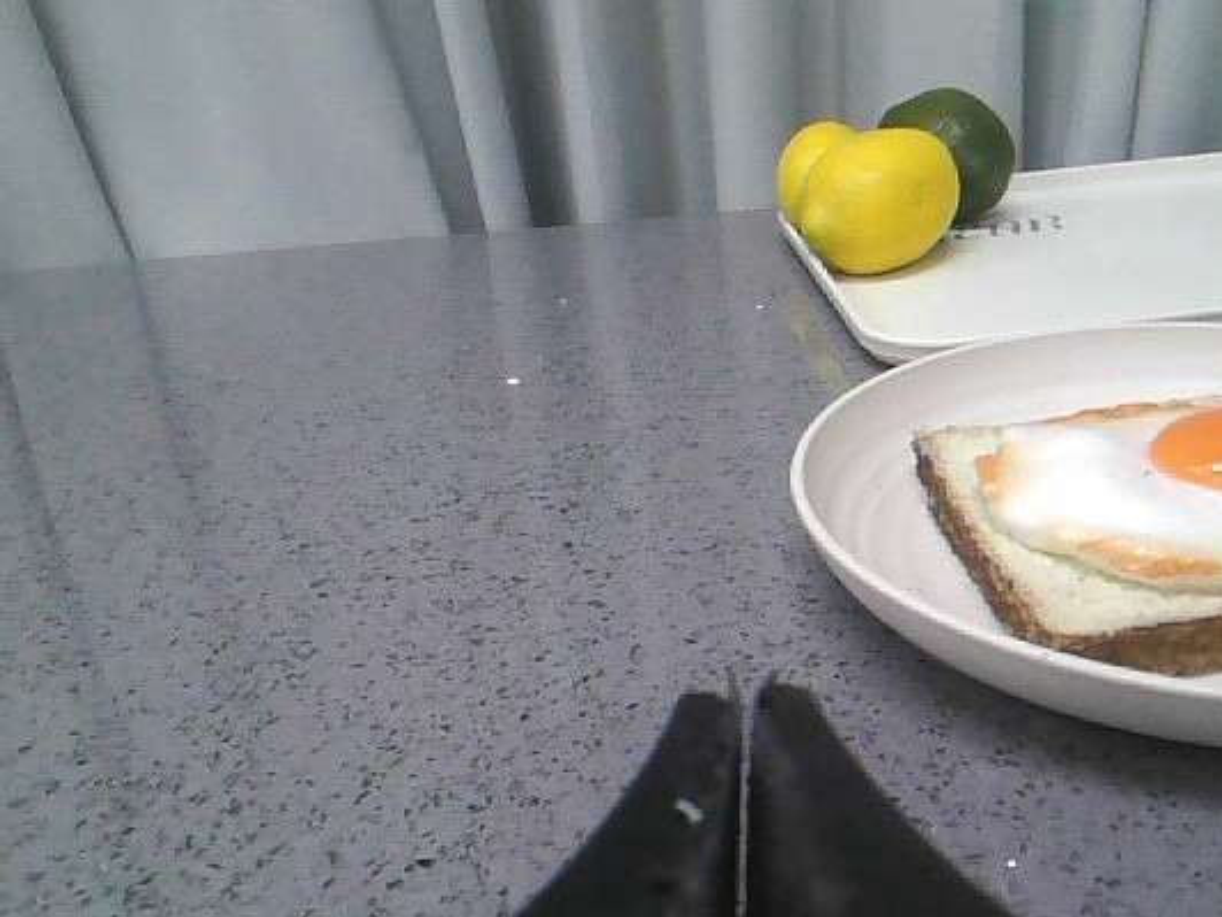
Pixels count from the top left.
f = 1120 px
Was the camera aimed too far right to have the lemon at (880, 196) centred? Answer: no
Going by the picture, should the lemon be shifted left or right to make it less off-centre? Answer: left
